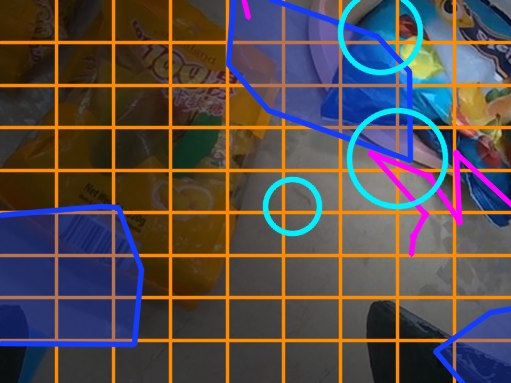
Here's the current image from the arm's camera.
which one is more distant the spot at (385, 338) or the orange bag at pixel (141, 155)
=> orange bag at pixel (141, 155)
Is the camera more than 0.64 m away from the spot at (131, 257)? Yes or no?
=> no
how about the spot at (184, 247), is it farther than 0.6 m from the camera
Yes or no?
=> no
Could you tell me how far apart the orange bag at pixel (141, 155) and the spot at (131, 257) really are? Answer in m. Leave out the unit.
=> 0.055
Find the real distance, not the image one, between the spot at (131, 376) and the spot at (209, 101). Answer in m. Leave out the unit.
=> 0.171
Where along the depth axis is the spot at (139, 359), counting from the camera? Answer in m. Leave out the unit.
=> 0.332
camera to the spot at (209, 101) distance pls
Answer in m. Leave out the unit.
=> 0.339
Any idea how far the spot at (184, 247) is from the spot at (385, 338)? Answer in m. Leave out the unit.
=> 0.180
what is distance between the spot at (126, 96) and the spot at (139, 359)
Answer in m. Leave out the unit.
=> 0.155
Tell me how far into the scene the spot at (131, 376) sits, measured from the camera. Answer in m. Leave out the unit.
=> 0.327
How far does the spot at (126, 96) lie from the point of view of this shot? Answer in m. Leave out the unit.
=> 0.306
